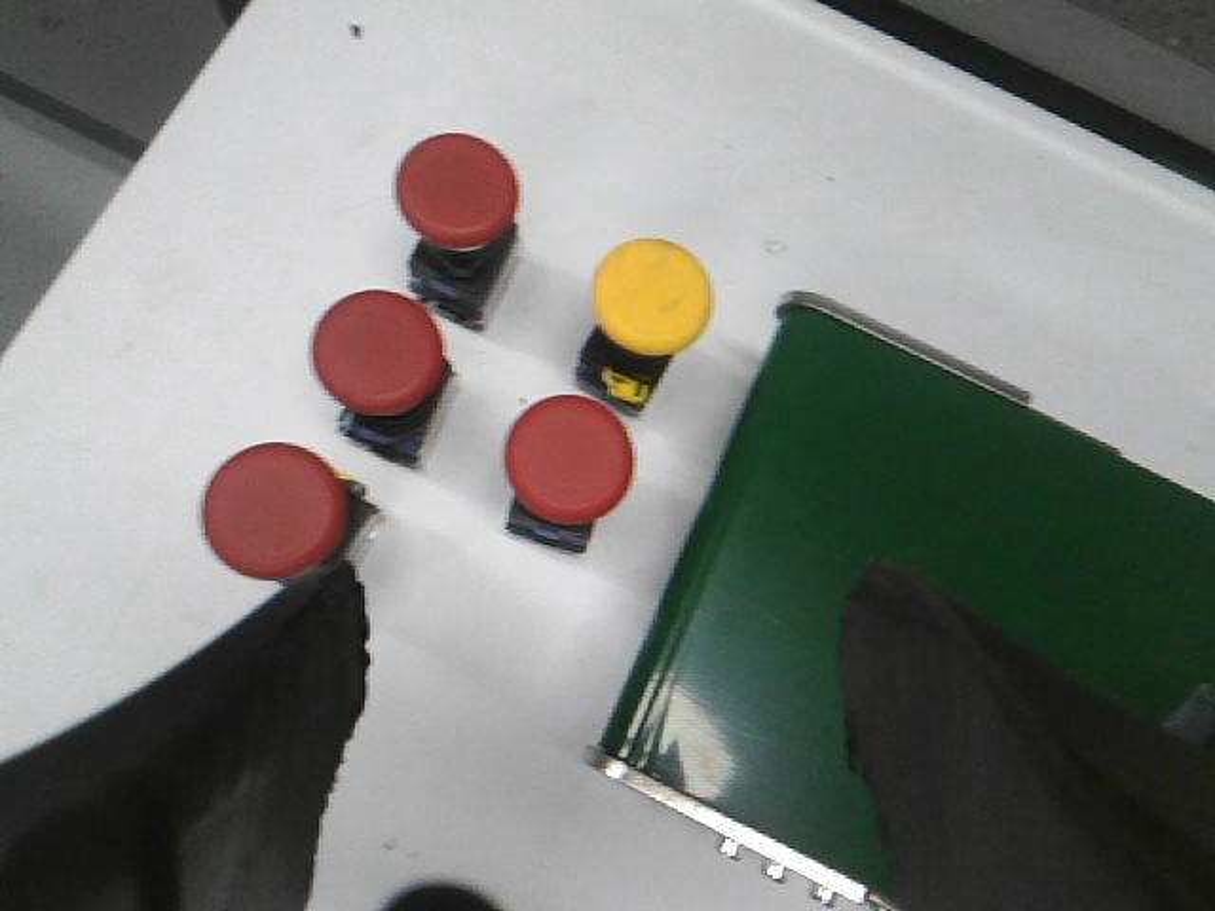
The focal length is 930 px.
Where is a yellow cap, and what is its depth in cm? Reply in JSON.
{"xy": [652, 285], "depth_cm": 28.5}
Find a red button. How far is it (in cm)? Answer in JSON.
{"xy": [566, 446], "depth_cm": 26.8}
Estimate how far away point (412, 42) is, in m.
0.38
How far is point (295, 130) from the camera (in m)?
0.37
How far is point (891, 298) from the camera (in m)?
0.38
